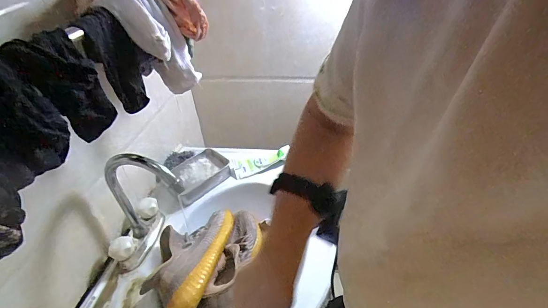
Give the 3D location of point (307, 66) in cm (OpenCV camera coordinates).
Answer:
(8.7, -22.7, 83.2)

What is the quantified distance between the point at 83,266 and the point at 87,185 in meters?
0.143

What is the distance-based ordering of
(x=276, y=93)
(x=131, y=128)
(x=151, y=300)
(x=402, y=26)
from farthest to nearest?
(x=276, y=93) → (x=131, y=128) → (x=151, y=300) → (x=402, y=26)

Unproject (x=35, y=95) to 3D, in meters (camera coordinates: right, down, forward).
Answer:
(-0.232, -0.057, 0.312)

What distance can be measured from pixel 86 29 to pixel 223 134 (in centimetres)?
58.6

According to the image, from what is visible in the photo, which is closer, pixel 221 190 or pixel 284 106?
pixel 221 190

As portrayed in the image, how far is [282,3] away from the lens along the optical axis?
2.458 ft

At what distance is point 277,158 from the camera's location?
30.74 inches

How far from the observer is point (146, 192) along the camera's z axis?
75.0 cm

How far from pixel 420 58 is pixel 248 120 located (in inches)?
31.75

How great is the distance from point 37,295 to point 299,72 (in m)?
0.699

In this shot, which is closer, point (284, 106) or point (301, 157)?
point (301, 157)

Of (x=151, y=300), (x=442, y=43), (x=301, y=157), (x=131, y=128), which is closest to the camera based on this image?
(x=442, y=43)

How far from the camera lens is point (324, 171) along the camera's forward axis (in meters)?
0.379

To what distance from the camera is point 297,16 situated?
2.517 ft

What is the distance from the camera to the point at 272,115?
100.2cm

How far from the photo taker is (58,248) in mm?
522

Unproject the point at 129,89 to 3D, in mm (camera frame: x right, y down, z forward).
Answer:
(-217, -97, 481)

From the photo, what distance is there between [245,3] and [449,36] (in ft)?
2.202

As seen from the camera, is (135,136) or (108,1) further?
(135,136)

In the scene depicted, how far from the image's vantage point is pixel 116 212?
64.4cm

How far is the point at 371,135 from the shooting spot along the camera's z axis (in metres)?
0.248

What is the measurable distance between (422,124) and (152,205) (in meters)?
0.586
